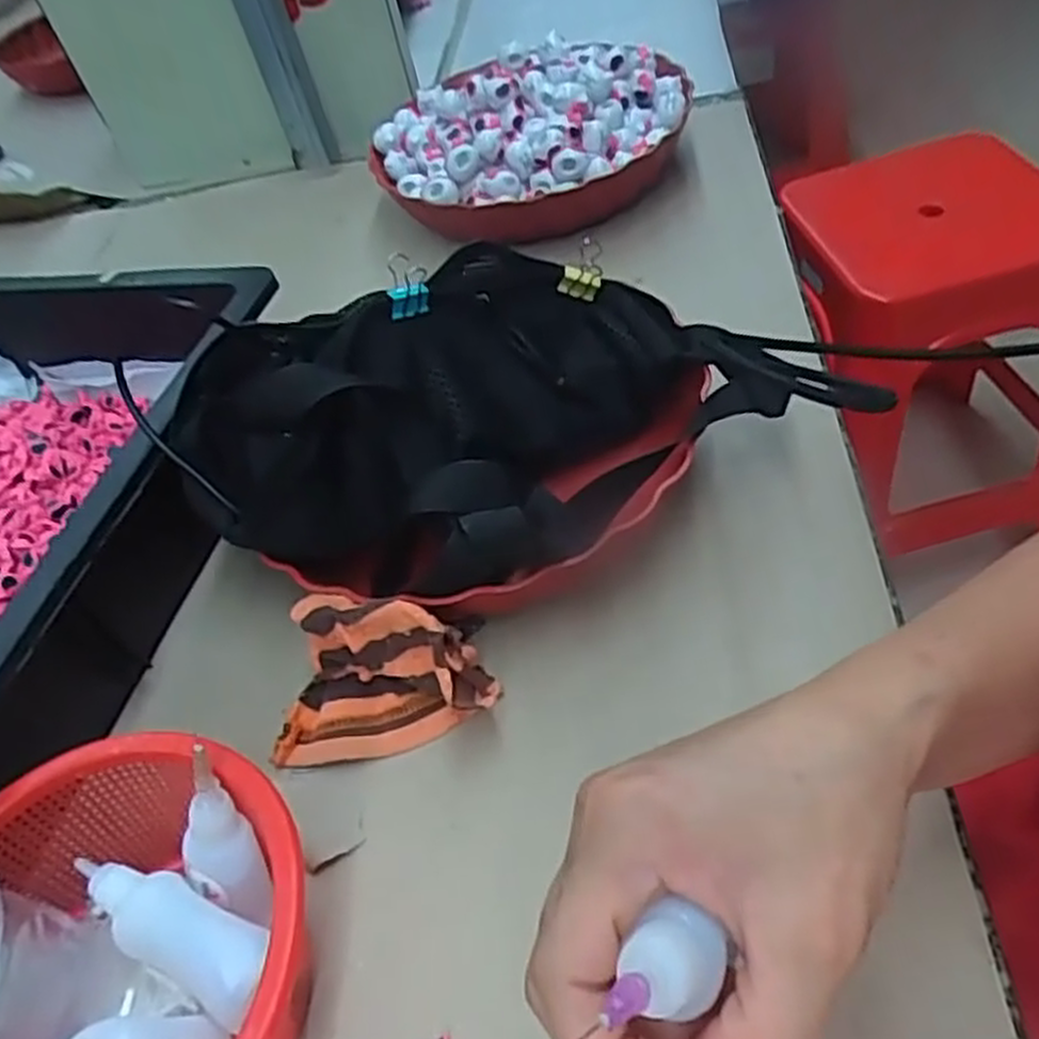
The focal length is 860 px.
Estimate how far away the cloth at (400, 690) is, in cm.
37.5
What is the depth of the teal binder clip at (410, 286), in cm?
41.4
